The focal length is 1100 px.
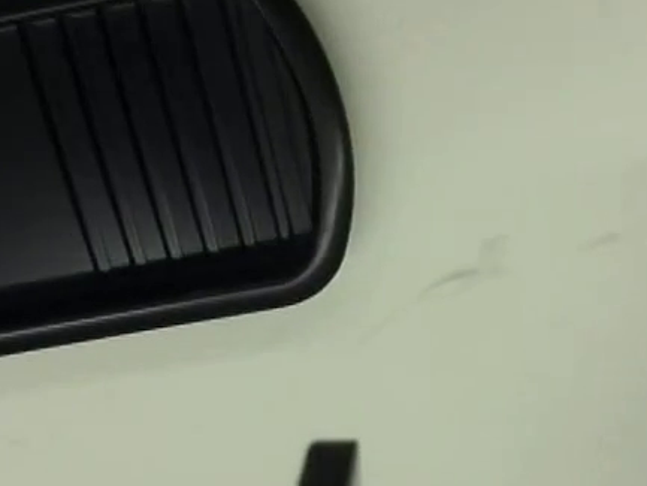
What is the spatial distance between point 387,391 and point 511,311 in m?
0.072

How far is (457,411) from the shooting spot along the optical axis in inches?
20.66

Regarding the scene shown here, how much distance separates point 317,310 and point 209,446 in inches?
3.63

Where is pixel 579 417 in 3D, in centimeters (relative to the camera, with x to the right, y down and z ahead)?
(12.4, 8.5, 51.7)

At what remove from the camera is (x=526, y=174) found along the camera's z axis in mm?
487

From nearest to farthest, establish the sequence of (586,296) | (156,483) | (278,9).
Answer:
(278,9) → (586,296) → (156,483)

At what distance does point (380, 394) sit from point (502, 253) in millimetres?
92

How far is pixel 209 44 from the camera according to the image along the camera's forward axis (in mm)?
478

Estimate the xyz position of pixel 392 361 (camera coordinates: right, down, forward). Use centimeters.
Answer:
(3.3, 5.7, 52.2)

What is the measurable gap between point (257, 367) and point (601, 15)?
8.90 inches

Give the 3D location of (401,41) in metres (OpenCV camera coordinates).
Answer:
(0.034, -0.086, 0.479)

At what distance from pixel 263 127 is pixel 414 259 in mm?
90

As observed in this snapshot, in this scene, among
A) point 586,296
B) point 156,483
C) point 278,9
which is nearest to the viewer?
point 278,9

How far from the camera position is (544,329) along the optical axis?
507 mm

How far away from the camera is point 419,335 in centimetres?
51.6

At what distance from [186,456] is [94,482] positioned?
50 mm

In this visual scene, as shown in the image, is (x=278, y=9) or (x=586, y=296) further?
(x=586, y=296)

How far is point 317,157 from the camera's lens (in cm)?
48.2

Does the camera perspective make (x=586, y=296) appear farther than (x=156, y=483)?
No

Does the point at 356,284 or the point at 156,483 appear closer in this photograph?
the point at 356,284

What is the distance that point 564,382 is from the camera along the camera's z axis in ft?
1.682

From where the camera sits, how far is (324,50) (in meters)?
0.484

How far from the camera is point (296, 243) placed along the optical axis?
501mm
